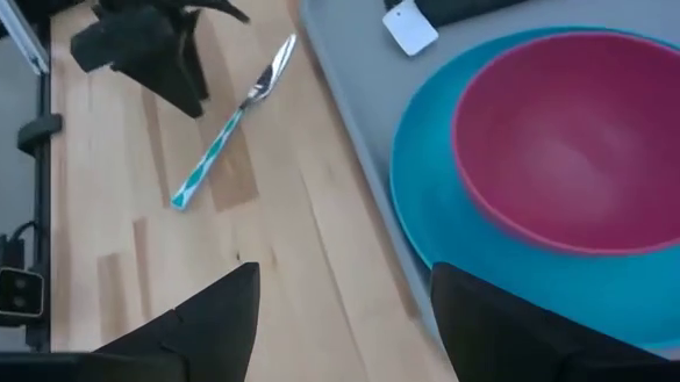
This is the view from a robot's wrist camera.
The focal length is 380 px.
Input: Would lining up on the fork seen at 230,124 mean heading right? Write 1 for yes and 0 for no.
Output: 0
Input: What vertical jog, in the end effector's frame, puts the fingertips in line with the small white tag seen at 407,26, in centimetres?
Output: Up 9.8cm.
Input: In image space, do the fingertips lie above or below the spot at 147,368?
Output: Above.
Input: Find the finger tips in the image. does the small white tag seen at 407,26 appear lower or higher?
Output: Higher.
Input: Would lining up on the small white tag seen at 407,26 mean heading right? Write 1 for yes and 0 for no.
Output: 1
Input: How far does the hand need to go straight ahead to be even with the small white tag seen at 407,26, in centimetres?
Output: 31.5cm.
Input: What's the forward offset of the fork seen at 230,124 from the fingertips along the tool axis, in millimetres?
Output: 299mm.
